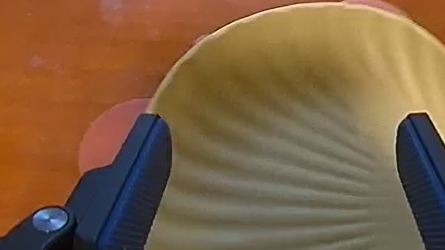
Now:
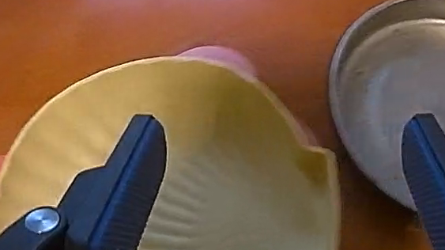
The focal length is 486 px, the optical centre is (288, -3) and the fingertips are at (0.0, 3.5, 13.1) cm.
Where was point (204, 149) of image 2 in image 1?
[359, 107]
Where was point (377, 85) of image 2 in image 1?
out of view
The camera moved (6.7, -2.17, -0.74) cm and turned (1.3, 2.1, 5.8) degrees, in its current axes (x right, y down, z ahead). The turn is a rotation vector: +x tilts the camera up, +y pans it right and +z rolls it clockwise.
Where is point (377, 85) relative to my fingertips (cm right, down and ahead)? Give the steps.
Same point in image 1: out of view, so can't triangulate
Depth by eye ≈ 26.1 cm
Right of the camera = (x - centre x) × depth / focal length = (377 - 288) × 26.1 / 486 = 4.8 cm
Down from the camera = (y - centre y) × depth / focal length = (85 - (-3)) × 26.1 / 486 = 4.7 cm
From the fingertips = (right, down, depth) - fingertips = (4.8, 4.7, 26.1) - (0.0, 3.5, 13.1) = (4.8, 1.2, 13.0) cm
If I closed now, would that point be between the fingertips? no
